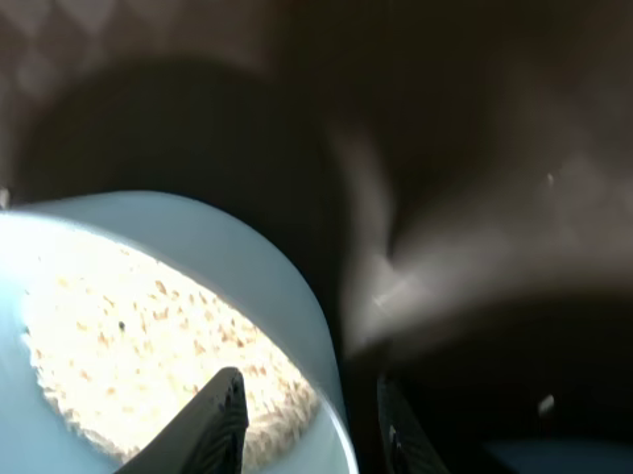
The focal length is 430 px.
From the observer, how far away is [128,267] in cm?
11.5

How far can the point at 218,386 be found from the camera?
8.1 cm

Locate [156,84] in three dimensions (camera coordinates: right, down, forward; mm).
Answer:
(-40, -38, 106)

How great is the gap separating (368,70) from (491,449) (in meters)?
0.11

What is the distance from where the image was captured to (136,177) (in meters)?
0.12

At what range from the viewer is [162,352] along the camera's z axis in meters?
0.12

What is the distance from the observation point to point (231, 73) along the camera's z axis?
0.335 ft

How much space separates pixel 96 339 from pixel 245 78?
0.09 metres

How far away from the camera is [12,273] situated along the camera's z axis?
0.12m

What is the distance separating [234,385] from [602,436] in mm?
114

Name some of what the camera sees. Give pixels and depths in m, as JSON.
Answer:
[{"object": "rice", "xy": [137, 344], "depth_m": 0.122}]

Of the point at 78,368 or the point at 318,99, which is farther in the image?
the point at 78,368

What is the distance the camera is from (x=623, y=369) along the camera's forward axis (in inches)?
4.65

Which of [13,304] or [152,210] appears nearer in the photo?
[152,210]

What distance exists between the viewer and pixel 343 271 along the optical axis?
0.12 meters

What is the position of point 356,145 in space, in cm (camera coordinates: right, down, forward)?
(1.0, -2.2, 10.5)

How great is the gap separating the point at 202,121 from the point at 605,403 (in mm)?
137
